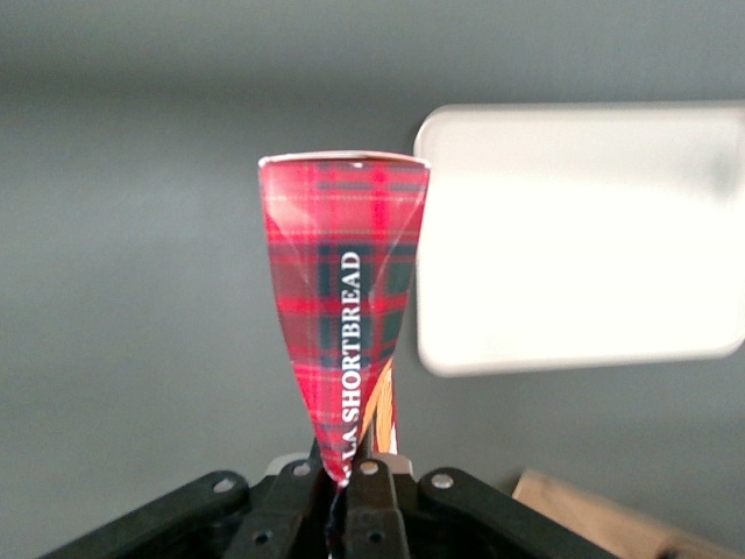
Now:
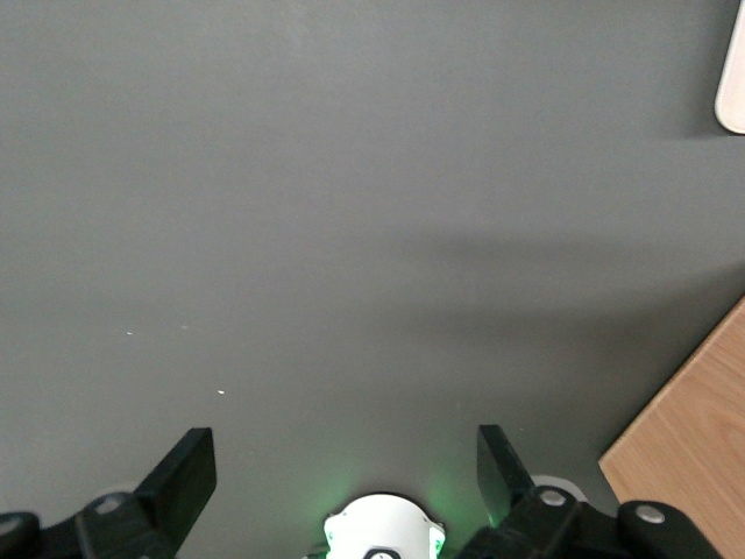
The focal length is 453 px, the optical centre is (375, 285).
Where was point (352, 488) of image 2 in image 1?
out of view
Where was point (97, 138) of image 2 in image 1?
out of view
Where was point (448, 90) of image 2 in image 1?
[151, 346]
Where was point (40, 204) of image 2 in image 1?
out of view
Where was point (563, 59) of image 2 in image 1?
[265, 312]
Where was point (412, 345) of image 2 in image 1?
out of view
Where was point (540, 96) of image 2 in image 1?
[249, 345]
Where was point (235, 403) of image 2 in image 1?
out of view
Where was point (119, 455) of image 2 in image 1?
out of view
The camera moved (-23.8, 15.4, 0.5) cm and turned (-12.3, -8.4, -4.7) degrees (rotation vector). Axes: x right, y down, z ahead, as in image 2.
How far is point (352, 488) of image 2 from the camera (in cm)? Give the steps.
Same point in image 1: out of view, so can't triangulate
Depth ≈ 69.7 cm
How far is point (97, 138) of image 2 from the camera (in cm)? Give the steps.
Same point in image 1: out of view, so can't triangulate
Depth ≈ 52.5 cm
